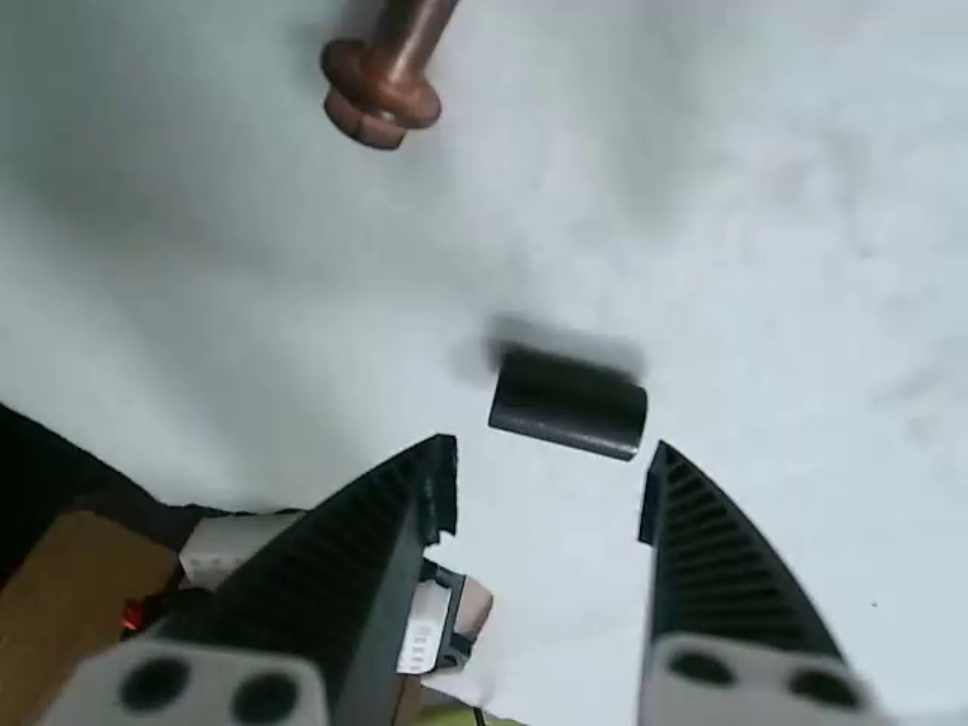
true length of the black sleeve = 3.5 centimeters
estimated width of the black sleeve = 2.0 centimeters
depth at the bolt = 10.8 centimeters
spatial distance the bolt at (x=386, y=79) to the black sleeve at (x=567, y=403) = 8.0 centimeters
